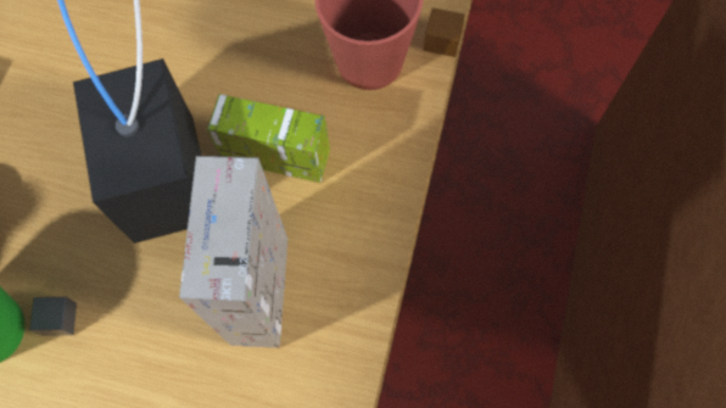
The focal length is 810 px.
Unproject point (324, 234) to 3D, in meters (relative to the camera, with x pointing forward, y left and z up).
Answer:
(0.668, 0.032, -0.025)

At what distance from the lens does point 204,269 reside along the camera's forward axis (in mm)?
475

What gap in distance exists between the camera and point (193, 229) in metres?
0.484

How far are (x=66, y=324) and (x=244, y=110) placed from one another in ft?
0.722

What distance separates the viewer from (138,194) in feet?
1.884

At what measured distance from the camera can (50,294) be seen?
2.151 ft

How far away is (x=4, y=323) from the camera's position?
1.953ft

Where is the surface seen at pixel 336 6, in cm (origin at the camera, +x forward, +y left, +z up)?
(67.2, 2.2, 16.5)

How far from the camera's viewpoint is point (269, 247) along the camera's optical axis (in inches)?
22.17

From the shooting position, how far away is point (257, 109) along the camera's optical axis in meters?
0.629

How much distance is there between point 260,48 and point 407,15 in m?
0.143

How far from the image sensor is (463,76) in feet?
5.529

